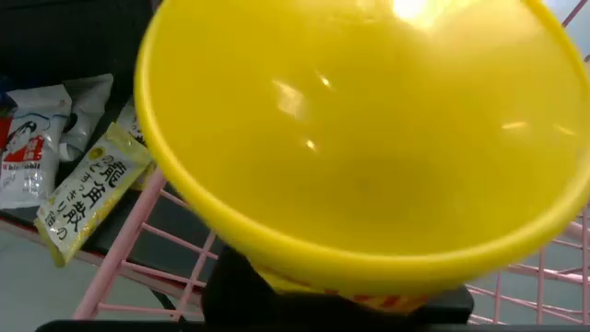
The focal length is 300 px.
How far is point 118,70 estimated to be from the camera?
0.549m

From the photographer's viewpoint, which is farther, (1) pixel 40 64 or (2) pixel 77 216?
(1) pixel 40 64

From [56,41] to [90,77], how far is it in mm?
76

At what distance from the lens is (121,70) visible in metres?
0.547

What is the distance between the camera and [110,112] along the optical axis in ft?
1.830

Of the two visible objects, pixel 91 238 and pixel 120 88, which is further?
pixel 120 88

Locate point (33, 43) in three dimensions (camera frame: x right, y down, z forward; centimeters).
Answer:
(-46.4, -22.0, 54.1)

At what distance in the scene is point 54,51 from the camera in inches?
21.78

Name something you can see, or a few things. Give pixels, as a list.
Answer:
- yellow lid (369, 129)

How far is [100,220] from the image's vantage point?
1.381ft

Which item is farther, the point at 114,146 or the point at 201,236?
the point at 114,146

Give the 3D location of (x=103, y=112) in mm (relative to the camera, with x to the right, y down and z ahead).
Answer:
(-352, -102, 560)

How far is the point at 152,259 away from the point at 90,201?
135 mm

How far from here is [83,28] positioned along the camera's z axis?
0.476 m

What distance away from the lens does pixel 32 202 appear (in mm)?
487

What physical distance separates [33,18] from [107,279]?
556 millimetres

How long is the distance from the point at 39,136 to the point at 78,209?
178mm

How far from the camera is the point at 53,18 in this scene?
47.9cm
